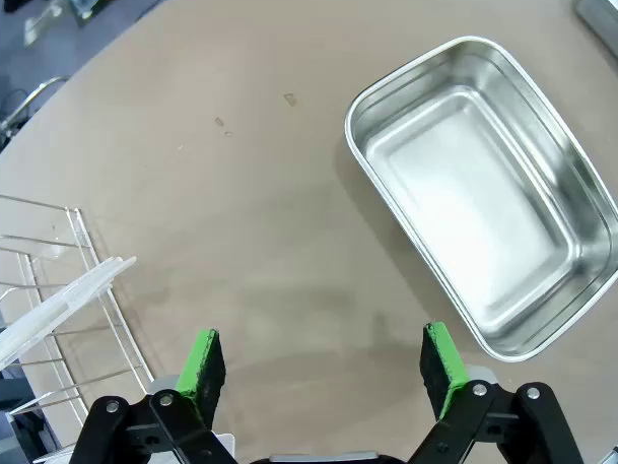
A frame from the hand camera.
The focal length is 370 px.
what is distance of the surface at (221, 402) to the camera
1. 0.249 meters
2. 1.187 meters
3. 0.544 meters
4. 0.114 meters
1. 0.249 meters

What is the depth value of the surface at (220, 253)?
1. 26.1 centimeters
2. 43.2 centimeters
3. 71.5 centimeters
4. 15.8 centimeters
1. 26.1 centimeters

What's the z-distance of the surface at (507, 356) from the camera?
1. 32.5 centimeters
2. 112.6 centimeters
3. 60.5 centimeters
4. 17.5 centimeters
4. 17.5 centimeters

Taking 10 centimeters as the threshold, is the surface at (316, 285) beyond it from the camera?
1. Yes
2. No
1. Yes

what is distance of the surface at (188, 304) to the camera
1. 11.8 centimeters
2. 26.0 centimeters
2. 26.0 centimeters

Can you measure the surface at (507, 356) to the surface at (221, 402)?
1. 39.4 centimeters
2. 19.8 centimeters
2. 19.8 centimeters

